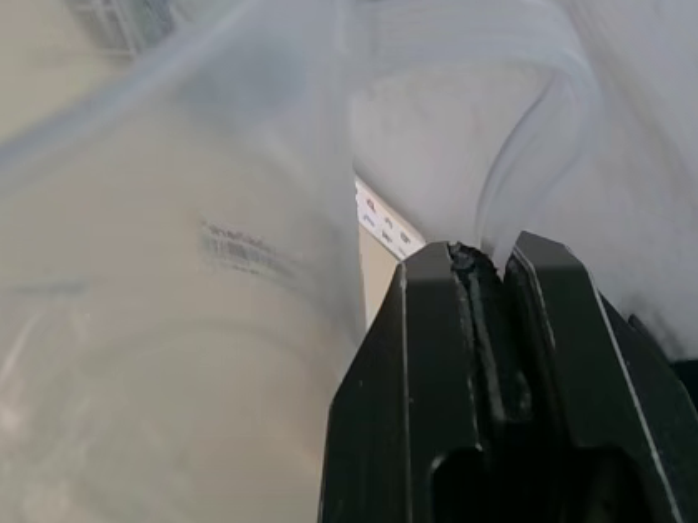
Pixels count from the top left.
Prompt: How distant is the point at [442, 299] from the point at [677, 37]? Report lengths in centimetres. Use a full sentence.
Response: The distance separating the point at [677, 37] and the point at [442, 299] is roughly 54.2 centimetres.

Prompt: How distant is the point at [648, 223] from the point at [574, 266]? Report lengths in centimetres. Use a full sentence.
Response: The distance separating the point at [574, 266] and the point at [648, 223] is roughly 66.3 centimetres.

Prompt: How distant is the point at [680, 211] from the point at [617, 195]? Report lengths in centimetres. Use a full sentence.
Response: The distance separating the point at [617, 195] and the point at [680, 211] is roughly 6.5 centimetres.

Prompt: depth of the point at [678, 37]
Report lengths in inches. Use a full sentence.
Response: The estimated depth of the point at [678, 37] from the camera is 20.0 inches.

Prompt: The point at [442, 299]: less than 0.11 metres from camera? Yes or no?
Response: yes

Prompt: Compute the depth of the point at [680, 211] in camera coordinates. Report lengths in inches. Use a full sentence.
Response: The distance between the lens and the point at [680, 211] is 25.0 inches.

